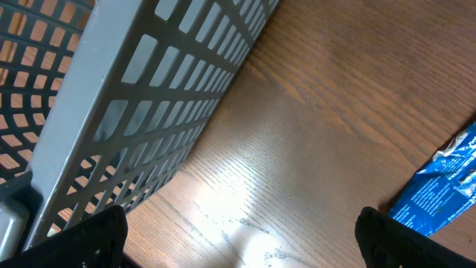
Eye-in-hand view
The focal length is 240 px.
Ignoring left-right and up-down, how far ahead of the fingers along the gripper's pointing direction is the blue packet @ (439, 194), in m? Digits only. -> 0.146
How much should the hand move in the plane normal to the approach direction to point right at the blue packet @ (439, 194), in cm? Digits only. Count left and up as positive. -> (-22.9, -11.0)
